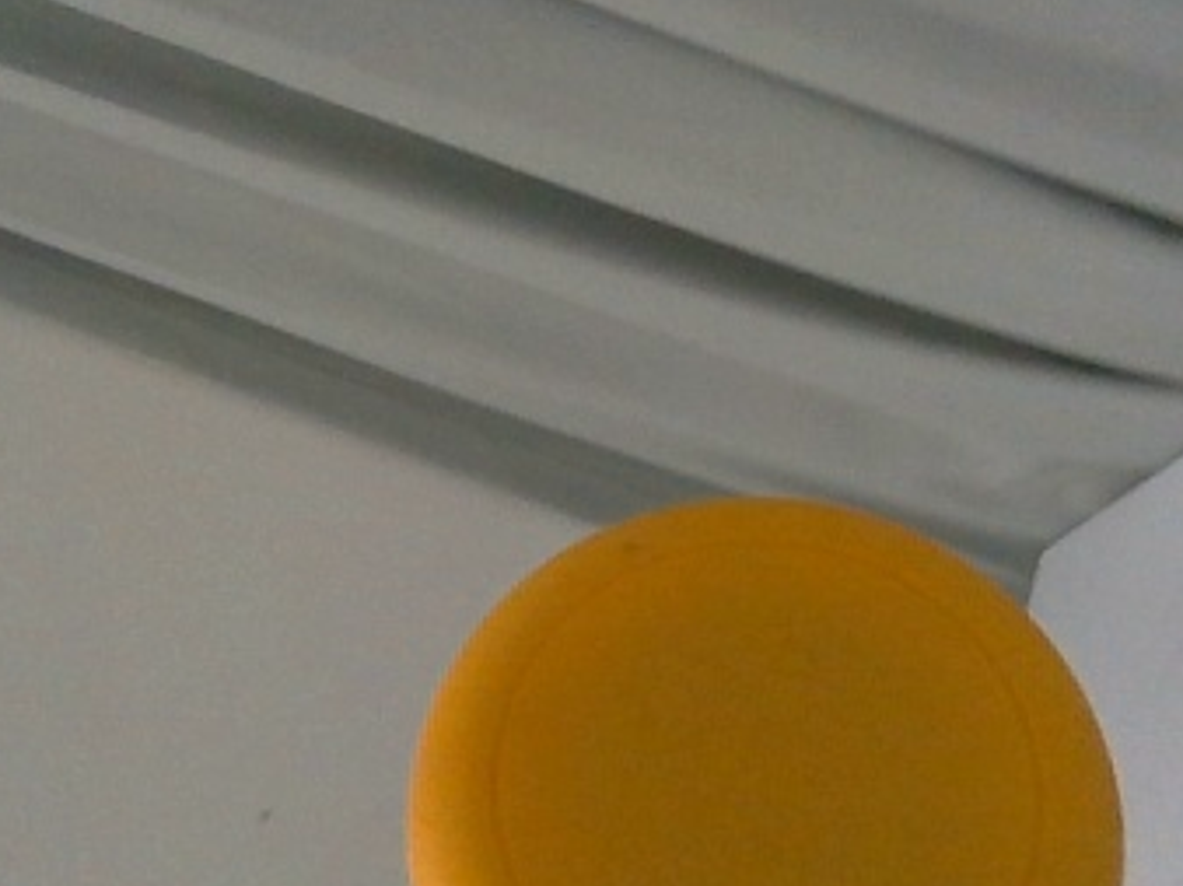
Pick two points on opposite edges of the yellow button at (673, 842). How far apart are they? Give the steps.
Physical span ≈ 3.7 cm
Edge pixels: (411, 842), (1118, 842)
Span in pixels = 1118 - 411 = 707 px
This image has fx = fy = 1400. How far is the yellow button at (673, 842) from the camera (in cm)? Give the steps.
Distance from the camera = focal length * physical span / span in pixels = 1400 * 3.7 / 707 = 7.3 cm
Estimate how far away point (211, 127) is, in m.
0.66
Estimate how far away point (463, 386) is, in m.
0.87
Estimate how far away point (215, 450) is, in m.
0.86
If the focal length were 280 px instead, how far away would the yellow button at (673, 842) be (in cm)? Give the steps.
Distance from the camera = focal length * physical span / span in pixels = 280 * 3.7 / 707 = 1.5 cm
